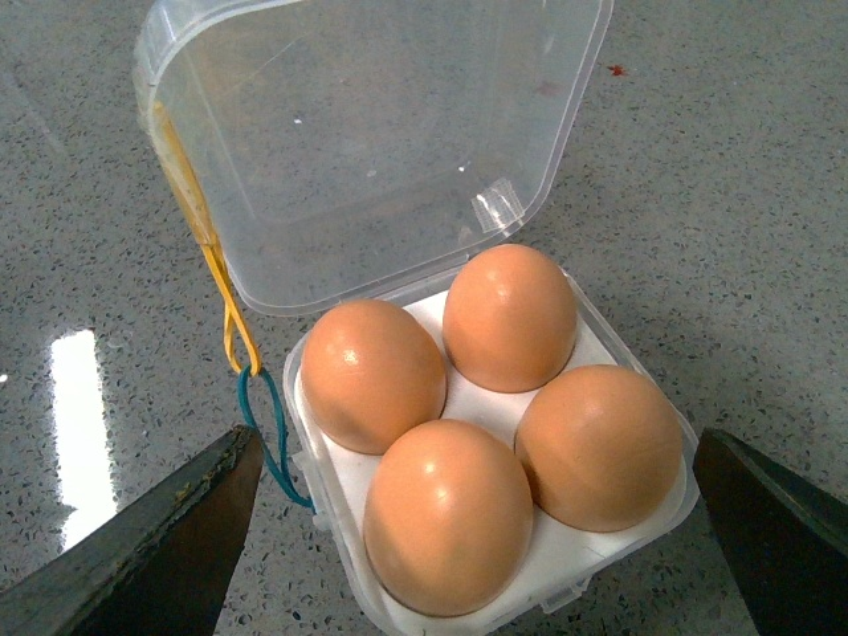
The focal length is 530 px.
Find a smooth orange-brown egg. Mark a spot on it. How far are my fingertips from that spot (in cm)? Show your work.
Where the fingertips would meet: at (466, 442), depth ≈ 10.0 cm
Smooth orange-brown egg: at (448, 504), depth ≈ 11.2 cm
Ahead = object depth − fingertip depth = 11.2 − 10.0 = 1.2 cm
Right of the fingertips ≈ -0.3 cm
Down from the fingertips ≈ 1.6 cm
Straight-line distance = √(ahead² + right² + down²) = √(1.2² + (-0.3)² + 1.6²) = 2.0 cm
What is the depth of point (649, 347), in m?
0.202
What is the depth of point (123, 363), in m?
0.203
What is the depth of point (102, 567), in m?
0.063
